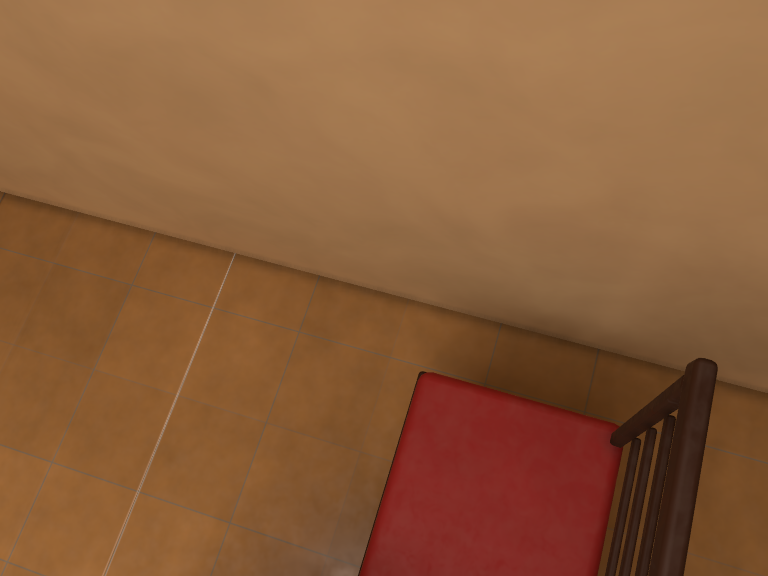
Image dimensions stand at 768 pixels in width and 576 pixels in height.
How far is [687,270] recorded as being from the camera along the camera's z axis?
1540 millimetres

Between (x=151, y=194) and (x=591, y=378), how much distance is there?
1.409 meters

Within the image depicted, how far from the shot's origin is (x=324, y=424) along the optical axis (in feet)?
7.152

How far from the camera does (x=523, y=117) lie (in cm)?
121.2

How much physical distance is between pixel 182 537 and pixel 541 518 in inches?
43.44

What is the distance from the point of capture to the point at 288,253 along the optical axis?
2.244 m

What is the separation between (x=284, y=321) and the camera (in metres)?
2.308

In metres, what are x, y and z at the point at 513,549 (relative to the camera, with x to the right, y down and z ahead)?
(0.273, 0.550, 1.525)

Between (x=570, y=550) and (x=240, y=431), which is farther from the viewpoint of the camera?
(x=240, y=431)

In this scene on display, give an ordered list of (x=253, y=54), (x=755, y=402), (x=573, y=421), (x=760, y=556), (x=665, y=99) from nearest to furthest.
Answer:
(x=665, y=99) → (x=253, y=54) → (x=573, y=421) → (x=760, y=556) → (x=755, y=402)

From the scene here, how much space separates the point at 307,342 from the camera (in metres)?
2.276

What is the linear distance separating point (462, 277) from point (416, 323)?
33.6 centimetres

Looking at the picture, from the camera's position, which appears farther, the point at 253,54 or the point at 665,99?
the point at 253,54

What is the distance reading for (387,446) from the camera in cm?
214.0

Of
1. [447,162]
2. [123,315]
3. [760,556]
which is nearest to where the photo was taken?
[447,162]

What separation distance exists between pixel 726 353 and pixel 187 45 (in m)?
1.519

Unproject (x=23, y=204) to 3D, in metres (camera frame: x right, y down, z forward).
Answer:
(-1.271, -0.294, 2.554)

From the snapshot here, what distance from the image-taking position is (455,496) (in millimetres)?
1573

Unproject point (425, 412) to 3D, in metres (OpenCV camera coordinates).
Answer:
(0.094, 0.282, 1.643)

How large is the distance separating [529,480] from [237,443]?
0.976 meters

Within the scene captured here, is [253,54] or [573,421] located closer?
[253,54]

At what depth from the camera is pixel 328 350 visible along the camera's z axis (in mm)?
2260

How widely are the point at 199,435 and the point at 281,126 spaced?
111.0 cm
